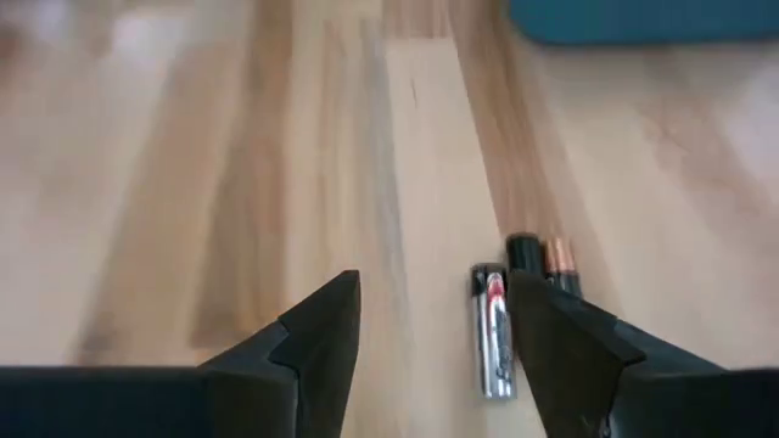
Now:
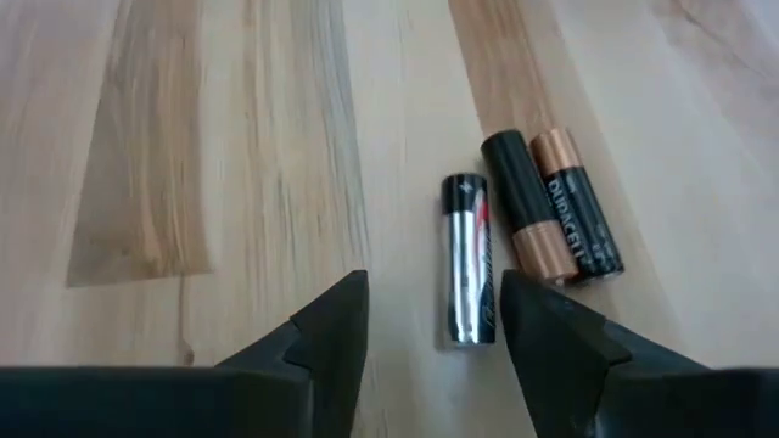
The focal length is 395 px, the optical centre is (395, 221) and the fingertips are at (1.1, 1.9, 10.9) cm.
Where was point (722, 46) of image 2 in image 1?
[704, 168]
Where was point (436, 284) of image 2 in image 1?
[468, 352]
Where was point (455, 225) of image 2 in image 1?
[482, 305]
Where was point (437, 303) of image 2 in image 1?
[469, 367]
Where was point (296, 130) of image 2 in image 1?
[356, 233]
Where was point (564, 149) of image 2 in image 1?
[562, 254]
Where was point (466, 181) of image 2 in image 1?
[490, 270]
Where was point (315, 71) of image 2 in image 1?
[372, 189]
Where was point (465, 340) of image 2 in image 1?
[492, 394]
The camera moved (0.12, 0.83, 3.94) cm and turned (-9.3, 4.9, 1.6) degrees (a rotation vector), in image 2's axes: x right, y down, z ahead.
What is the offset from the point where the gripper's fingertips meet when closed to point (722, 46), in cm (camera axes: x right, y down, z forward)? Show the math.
Match in image 1: (704, 168)
Lens distortion: small
Corrected for the turn = (704, 168) rotated by (9.3, -4.9, -1.6) degrees = (660, 98)
Disparity in x = 660 - 722 = -62 px
Pixels from centre = 660 - 395 = 265 px
Depth = (focal length · move right - pixels from centre · move ahead) / disparity = (395 · 0.12 - 265 · 3.94) / (-62) = (47.4 - 1044.1) / (-62) = -996.7 / (-62) = 16.1 cm
Right of the camera ≈ 13.5 cm
Down from the camera ≈ -7.2 cm
Offset = (right, down, depth) - fingertips = (13.5, -7.2, 16.1) - (1.1, 1.9, 10.9) = (12.4, -9.1, 5.2) cm
Would the fingertips close on that exact spot? no
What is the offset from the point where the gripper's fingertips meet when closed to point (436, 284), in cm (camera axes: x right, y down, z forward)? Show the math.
Match in image 1: (468, 352)
Lens distortion: small
Corrected for the turn = (468, 352) rotated by (9.3, -4.9, -1.6) degrees = (434, 281)
Disparity in y = 281 - 284 = -3 px, too small to triangulate
Estimated depth ≈ 11.5 cm
Right of the camera = (x - centre x) · depth / focal length = (436 - 395) · 11.5 / 395 = 1.2 cm
Down from the camera = (y - centre y) · depth / focal length = (284 - 221) · 11.5 / 395 = 1.8 cm
Offset = (right, down, depth) - fingertips = (1.2, 1.8, 11.5) - (1.1, 1.9, 10.9) = (0.1, -0.1, 0.6) cm
Would the fingertips close on that exact spot? maybe
